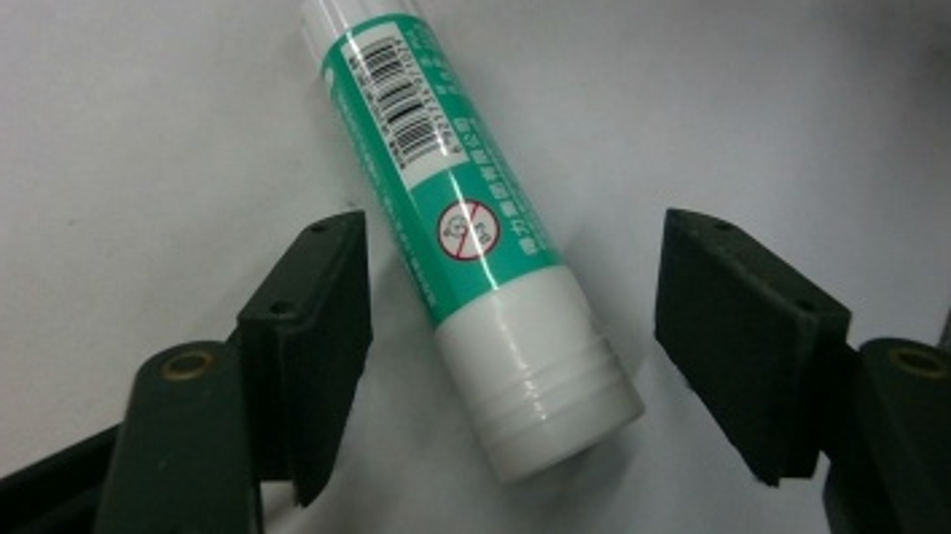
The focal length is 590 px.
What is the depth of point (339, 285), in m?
0.076
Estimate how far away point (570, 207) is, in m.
0.125
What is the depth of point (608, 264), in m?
0.120
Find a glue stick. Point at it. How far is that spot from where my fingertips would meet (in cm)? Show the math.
Where the fingertips would meet: at (519, 251), depth ≈ 11.4 cm
Glue stick: at (552, 398), depth ≈ 8.4 cm
Forward = object depth - fingertip depth = 8.4 - 11.4 = -3.0 cm
Right of the fingertips ≈ 0.2 cm
Down from the fingertips ≈ 2.0 cm
Distance = √(forward² + right² + down²) = √((-3.0)² + 0.2² + 2.0²) = 3.6 cm
